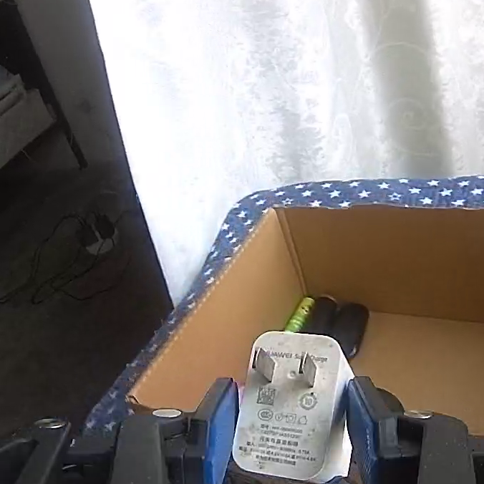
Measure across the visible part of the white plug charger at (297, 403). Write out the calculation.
True size ≈ 3.7 cm
Endpoints: (287, 479), (308, 334)
Apparent size = sqrt((308 - 287)^2 + (479 - 334)^2) = 147 px
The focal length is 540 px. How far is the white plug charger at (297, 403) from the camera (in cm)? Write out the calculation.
Depth = focal length * true size / apparent size = 540 * 3.7 / 147 = 13.6 cm
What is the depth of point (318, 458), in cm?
12.2
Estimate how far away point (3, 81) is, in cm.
193.8
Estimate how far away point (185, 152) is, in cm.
56.9
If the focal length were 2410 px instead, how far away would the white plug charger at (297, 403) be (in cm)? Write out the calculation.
Depth = focal length * true size / apparent size = 2410 * 3.7 / 147 = 60.7 cm
